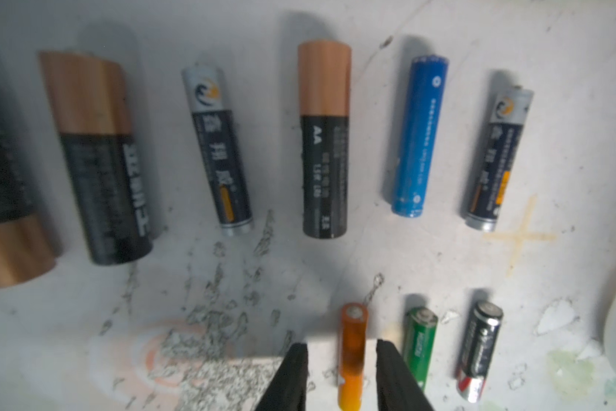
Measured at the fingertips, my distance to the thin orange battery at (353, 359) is 7 mm.
